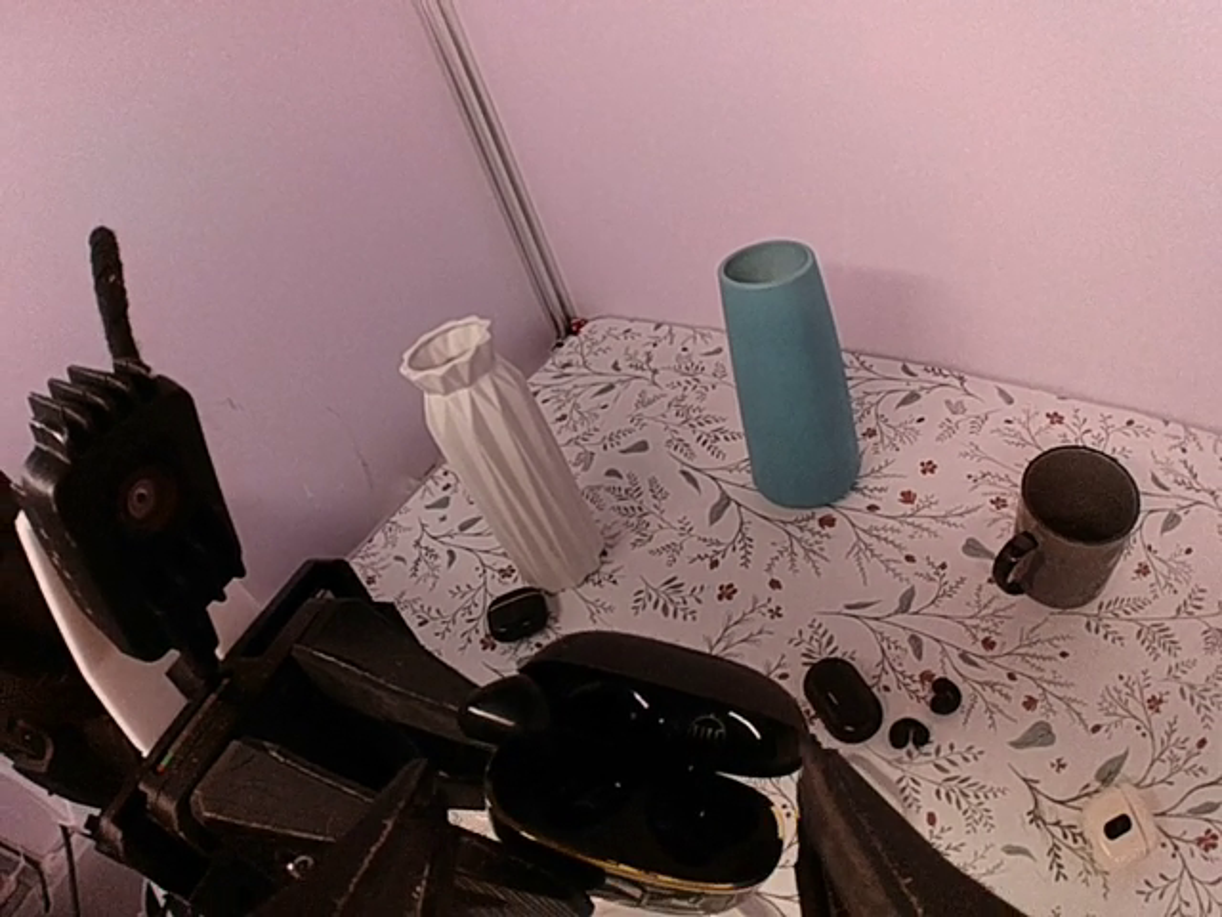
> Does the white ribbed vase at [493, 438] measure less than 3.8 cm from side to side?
no
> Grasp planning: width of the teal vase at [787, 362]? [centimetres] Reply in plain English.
About 8.3 cm.
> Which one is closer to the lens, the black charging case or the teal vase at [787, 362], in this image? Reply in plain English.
It's the black charging case.
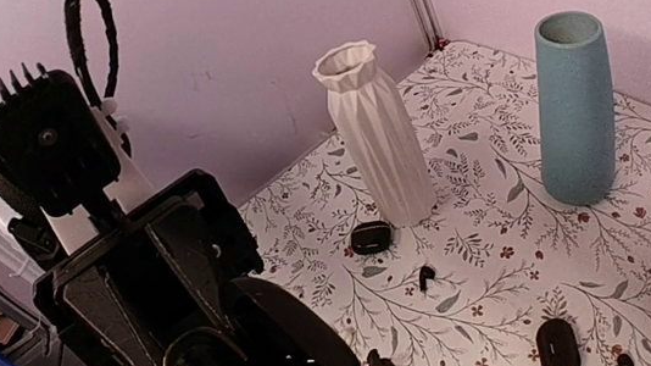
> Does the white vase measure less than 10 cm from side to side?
yes
